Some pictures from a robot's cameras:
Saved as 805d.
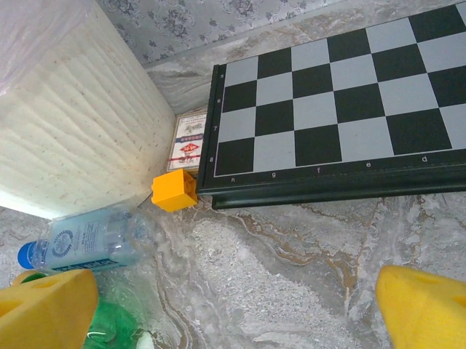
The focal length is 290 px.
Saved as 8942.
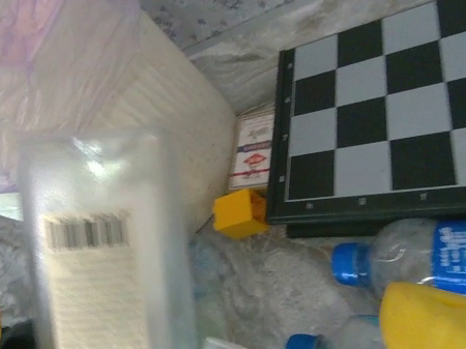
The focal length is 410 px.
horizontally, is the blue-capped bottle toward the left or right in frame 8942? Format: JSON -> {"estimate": "right"}
